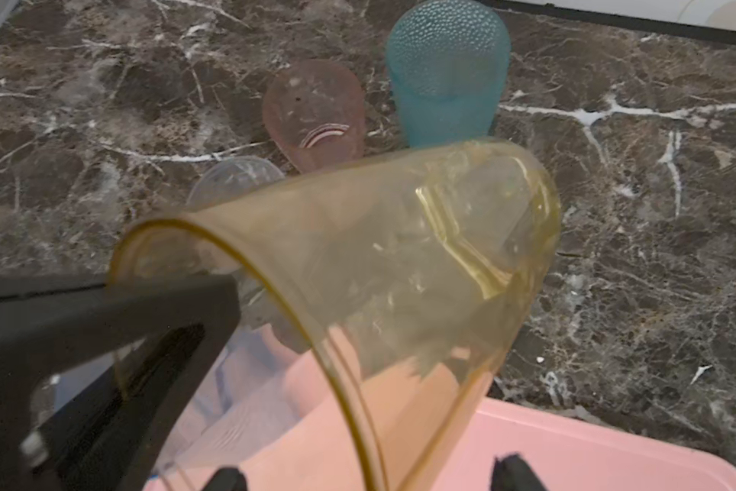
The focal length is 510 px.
**How far off is the teal tumbler at (450, 36) from the hand's fingertips?**
29.5 cm

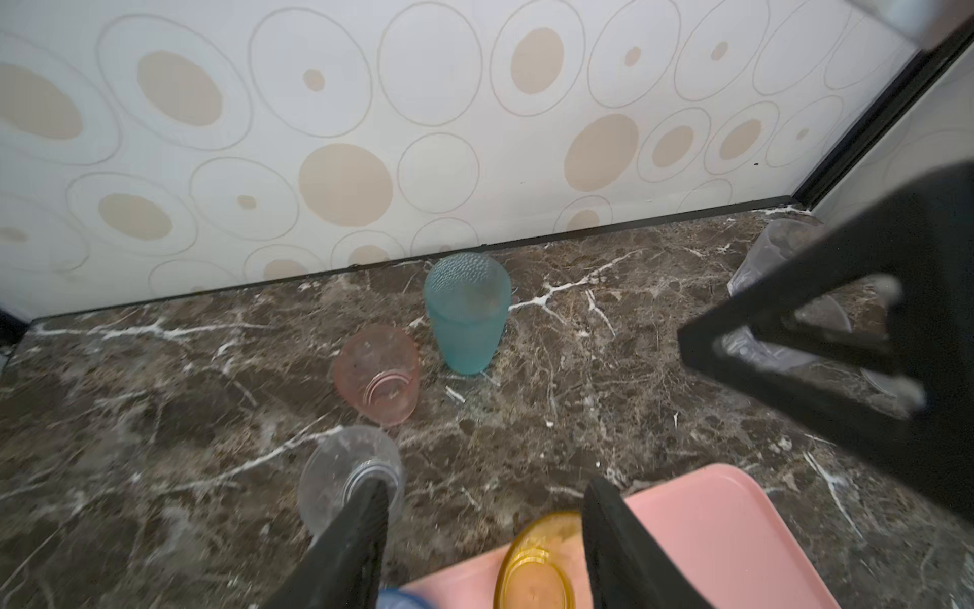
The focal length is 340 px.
**How far off is the shorter pink tumbler at (377, 390) from the hand's fingertips?**
29.9 cm

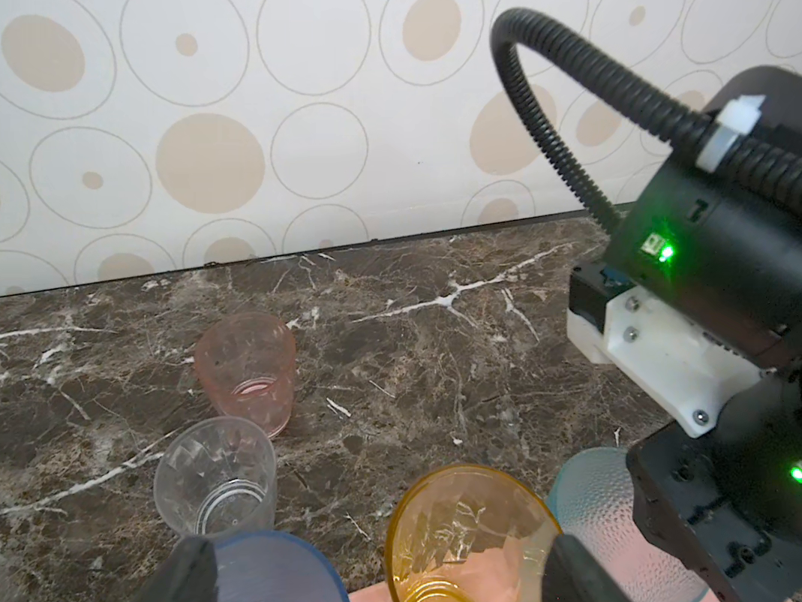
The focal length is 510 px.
**How far off is the amber tumbler at (474, 530) from the hand's fingertips?**
20.8 cm

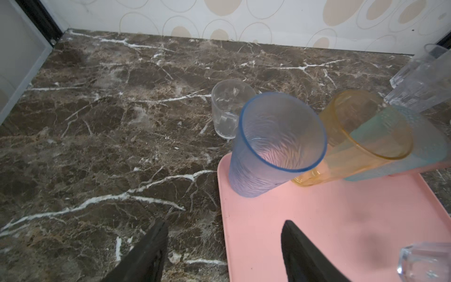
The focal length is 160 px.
**How far off is the amber tumbler at (370, 139) from the hand's fingertips?**
21.6 cm

